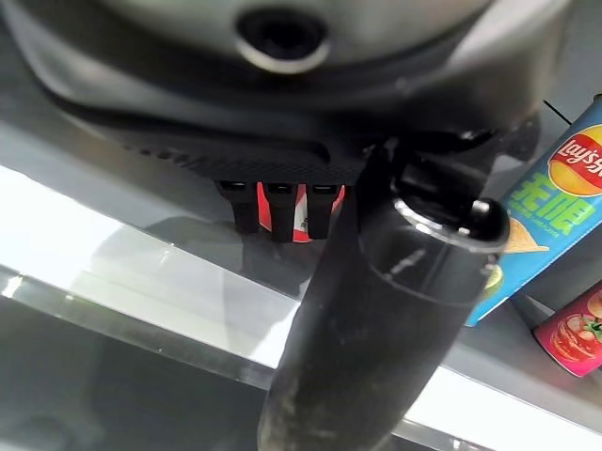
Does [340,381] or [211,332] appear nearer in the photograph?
[340,381]

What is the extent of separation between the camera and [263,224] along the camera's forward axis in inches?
6.60

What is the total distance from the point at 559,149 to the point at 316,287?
0.696ft

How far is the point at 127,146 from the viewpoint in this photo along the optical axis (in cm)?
5.9

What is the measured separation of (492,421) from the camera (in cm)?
15.4

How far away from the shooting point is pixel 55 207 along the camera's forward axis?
106 millimetres

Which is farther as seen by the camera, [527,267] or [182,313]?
[527,267]

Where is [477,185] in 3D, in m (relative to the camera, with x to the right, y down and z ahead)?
(0.032, -0.010, 0.055)

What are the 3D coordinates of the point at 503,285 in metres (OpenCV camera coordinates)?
(0.134, 0.034, 0.201)

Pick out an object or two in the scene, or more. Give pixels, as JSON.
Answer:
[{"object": "red chip can", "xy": [298, 215]}]

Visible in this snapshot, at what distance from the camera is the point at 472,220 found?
0.053 meters

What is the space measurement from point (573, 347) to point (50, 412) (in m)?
0.389

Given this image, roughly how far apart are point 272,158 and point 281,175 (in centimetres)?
1.1

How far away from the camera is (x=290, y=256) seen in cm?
16.9

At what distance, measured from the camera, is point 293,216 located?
0.474ft

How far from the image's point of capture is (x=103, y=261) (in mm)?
110

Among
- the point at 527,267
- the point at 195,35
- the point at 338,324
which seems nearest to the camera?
the point at 195,35

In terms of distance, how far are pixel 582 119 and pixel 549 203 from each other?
0.191 feet
